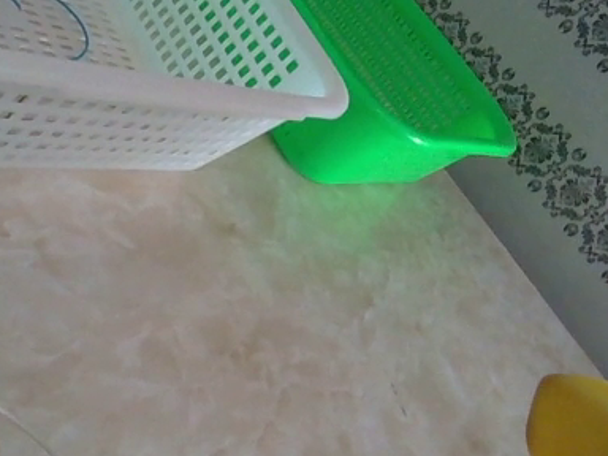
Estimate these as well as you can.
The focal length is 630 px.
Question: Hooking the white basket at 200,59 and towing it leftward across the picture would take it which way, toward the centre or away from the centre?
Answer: Away from the centre

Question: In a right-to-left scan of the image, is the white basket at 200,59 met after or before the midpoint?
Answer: After

